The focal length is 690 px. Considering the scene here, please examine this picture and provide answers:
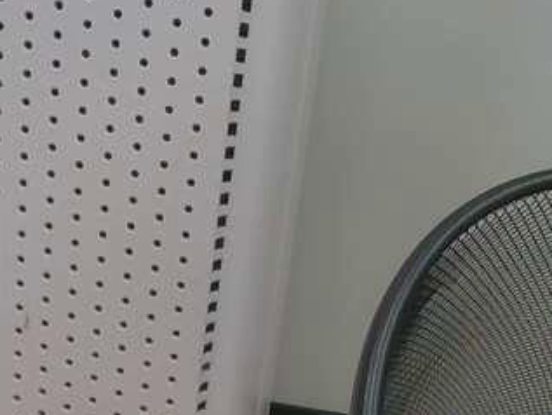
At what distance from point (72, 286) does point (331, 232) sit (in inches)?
21.42

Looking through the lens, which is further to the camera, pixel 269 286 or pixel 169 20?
pixel 269 286

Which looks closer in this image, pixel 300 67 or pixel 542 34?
pixel 300 67

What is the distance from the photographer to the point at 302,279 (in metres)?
0.95

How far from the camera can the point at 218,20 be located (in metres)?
0.39

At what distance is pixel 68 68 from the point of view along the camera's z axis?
0.41 metres

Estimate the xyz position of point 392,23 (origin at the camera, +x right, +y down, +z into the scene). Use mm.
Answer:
(148, -230, 879)

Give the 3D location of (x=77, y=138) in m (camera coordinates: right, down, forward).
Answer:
(-0.116, -0.040, 0.415)

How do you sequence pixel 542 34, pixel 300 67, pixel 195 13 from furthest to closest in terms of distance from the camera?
1. pixel 542 34
2. pixel 300 67
3. pixel 195 13

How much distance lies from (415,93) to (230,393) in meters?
0.55

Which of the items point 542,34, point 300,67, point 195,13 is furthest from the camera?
point 542,34

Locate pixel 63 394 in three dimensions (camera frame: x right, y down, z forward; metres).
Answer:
(-0.140, 0.123, 0.446)

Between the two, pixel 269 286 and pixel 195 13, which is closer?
pixel 195 13

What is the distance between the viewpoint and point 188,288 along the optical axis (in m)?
0.42

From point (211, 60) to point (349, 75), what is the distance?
524mm

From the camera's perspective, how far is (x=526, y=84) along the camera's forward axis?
867mm

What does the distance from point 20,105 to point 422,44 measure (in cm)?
59.0

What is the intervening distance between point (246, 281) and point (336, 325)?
0.54 metres

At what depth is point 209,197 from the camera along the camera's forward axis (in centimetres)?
41.2

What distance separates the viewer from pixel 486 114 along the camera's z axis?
2.886ft

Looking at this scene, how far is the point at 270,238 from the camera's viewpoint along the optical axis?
0.46m

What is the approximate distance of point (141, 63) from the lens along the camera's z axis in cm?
40.5

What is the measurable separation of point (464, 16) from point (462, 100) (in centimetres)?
10.2
